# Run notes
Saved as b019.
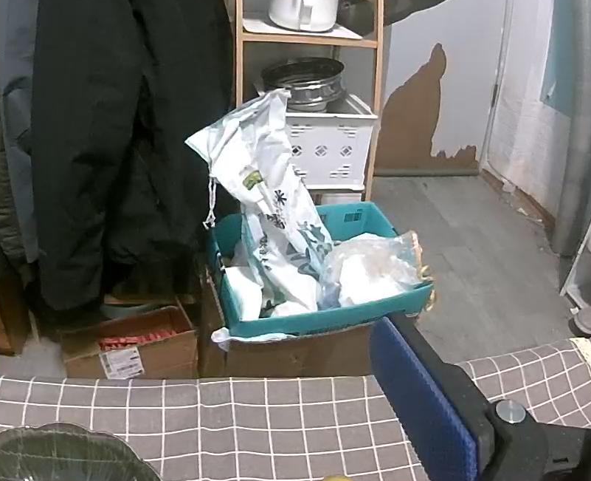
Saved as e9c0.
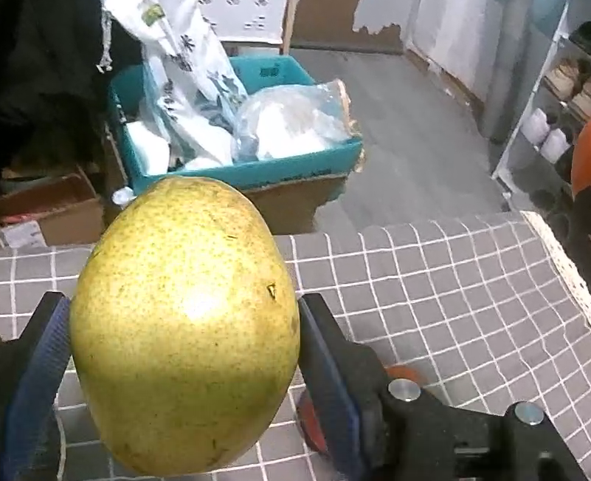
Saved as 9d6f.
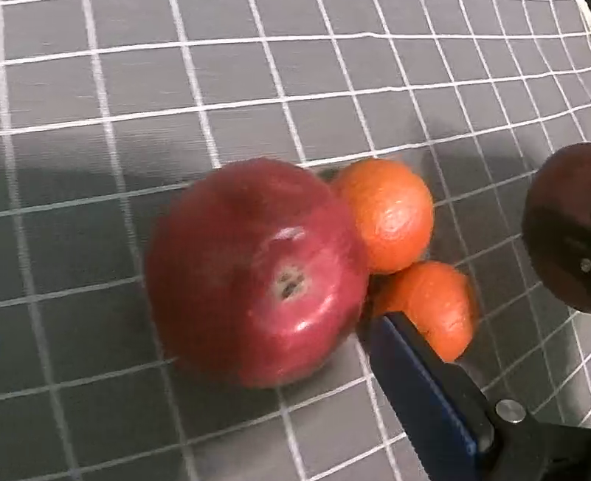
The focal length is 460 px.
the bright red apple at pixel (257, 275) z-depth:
11.7 centimeters
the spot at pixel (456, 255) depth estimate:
22.8 centimeters
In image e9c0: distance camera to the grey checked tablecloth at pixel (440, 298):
50.8 centimeters
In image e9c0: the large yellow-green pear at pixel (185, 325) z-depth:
8.7 centimeters
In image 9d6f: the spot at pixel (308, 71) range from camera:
21.2 centimeters
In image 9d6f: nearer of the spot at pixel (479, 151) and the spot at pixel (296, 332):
the spot at pixel (296, 332)
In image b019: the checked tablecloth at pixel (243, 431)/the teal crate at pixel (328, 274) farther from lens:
the teal crate
